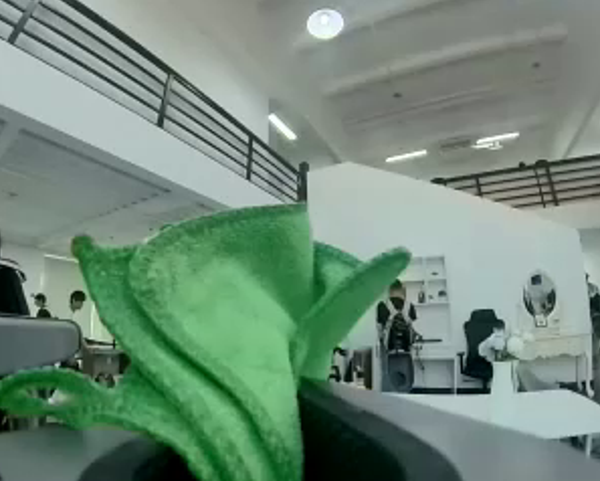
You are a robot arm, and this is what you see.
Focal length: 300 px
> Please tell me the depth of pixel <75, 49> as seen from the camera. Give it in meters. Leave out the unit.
1.93
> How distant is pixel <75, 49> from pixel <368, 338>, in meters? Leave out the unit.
4.49
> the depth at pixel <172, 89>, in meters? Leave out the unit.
2.80
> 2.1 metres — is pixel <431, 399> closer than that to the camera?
Yep
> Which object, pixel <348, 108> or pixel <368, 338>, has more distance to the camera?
pixel <348, 108>
